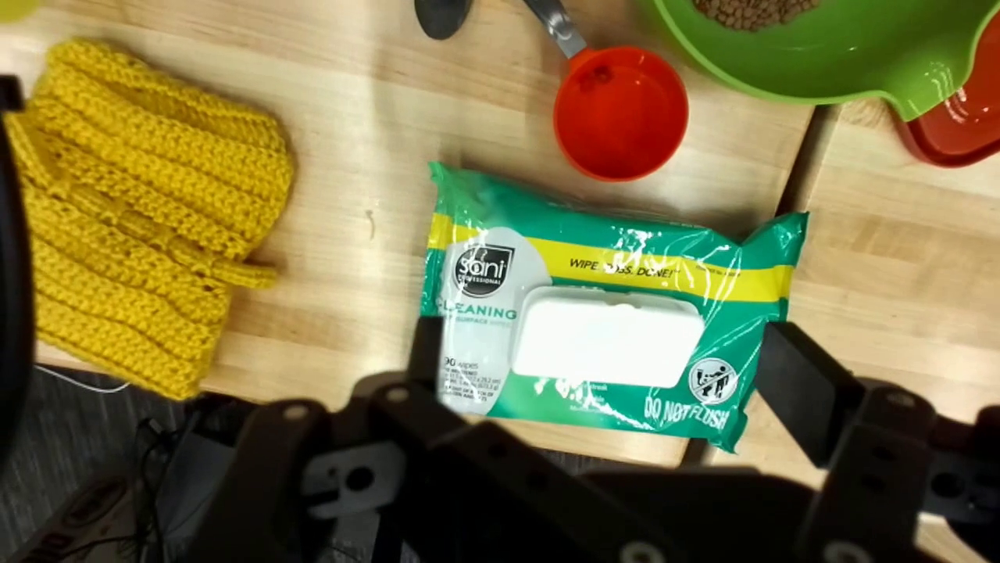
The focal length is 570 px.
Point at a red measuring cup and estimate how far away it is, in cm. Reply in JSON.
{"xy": [620, 112], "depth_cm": 34.6}
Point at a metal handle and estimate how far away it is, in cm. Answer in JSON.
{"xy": [558, 28], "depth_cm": 31.3}
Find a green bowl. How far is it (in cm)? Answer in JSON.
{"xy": [844, 62], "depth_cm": 30.8}
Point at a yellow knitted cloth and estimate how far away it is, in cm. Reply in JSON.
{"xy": [157, 219], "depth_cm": 35.2}
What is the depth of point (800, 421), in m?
0.139
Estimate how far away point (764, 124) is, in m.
0.360
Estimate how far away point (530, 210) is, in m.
0.333
